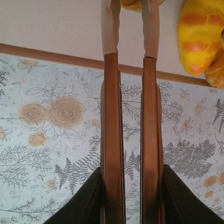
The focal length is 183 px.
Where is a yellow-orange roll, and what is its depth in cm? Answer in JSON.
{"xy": [201, 32], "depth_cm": 22.0}
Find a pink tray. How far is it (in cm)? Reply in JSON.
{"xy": [47, 28], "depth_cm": 20.5}
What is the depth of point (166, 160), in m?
0.332
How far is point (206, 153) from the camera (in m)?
0.353
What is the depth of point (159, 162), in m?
0.081
